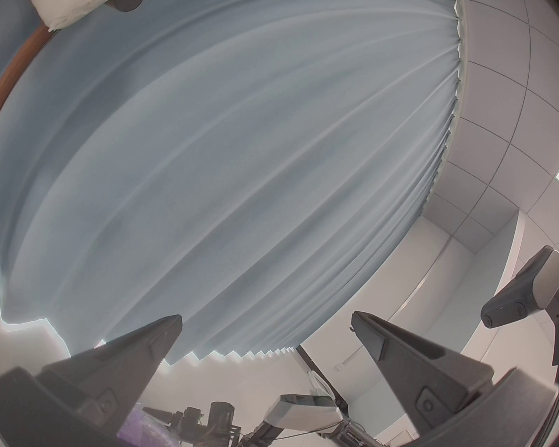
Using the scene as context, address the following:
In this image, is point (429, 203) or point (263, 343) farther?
point (429, 203)

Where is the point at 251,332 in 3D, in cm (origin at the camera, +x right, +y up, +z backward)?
(-13.7, -55.8, -83.2)

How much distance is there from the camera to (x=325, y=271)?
2.892 feet

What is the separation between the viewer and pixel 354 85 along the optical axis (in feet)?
1.14

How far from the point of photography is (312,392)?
55.13 inches

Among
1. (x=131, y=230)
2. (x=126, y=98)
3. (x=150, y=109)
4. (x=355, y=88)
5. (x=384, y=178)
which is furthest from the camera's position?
(x=384, y=178)

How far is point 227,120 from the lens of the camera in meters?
0.29

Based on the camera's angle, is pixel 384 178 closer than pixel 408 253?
Yes

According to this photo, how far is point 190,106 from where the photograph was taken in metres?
0.22

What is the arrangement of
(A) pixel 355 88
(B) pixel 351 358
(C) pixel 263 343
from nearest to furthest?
(A) pixel 355 88 < (C) pixel 263 343 < (B) pixel 351 358

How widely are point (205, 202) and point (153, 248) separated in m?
0.12

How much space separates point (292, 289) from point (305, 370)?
5.898 feet

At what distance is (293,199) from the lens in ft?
1.47

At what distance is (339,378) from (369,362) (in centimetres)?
42.5

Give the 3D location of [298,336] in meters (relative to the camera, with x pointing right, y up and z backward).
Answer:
(0.222, -1.198, -1.721)

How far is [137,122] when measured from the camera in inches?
6.56

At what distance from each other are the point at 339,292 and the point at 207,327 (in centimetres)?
123.4

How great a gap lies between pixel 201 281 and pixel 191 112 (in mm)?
357

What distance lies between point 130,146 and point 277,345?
5.567ft

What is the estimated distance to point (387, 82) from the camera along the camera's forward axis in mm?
379

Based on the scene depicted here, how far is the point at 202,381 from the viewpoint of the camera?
620 mm

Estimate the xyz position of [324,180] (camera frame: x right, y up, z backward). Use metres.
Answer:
(0.118, 0.112, -0.464)

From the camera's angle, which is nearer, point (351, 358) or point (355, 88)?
point (355, 88)
